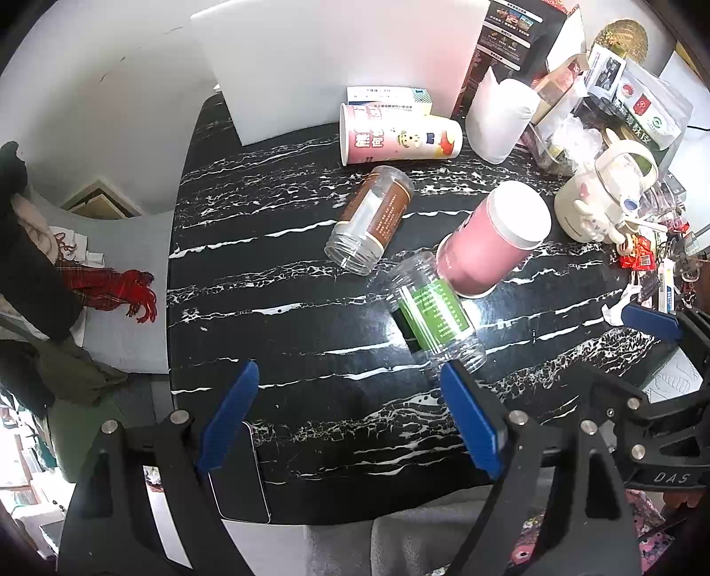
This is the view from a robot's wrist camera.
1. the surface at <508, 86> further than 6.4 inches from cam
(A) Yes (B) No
(A) Yes
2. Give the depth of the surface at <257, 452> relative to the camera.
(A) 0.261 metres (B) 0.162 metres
(A) 0.261 metres
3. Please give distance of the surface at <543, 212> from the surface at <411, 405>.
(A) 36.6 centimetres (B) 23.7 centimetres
(B) 23.7 centimetres
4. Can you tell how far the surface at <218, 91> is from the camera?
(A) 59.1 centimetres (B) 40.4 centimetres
(B) 40.4 centimetres
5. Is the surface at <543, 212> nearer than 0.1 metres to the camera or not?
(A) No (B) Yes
(A) No
